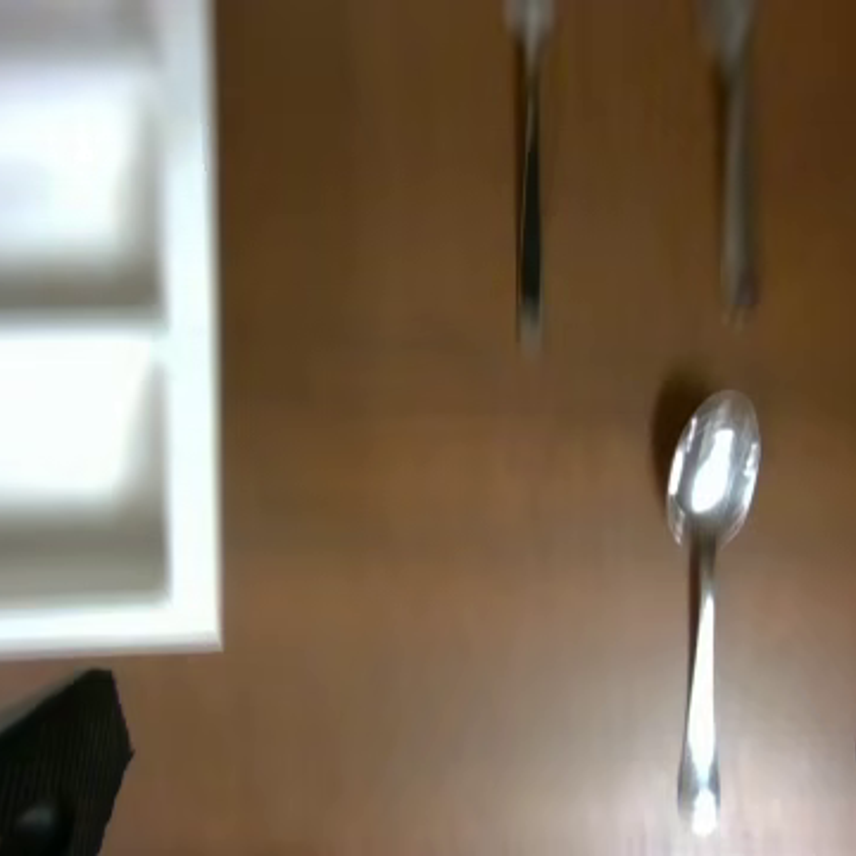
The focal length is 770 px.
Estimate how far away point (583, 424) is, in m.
0.355
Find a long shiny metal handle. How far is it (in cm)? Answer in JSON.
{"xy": [738, 241], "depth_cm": 36.6}
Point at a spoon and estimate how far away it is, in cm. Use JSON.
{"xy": [712, 486], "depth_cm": 34.5}
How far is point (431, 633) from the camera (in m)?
0.345
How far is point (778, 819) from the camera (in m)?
0.365
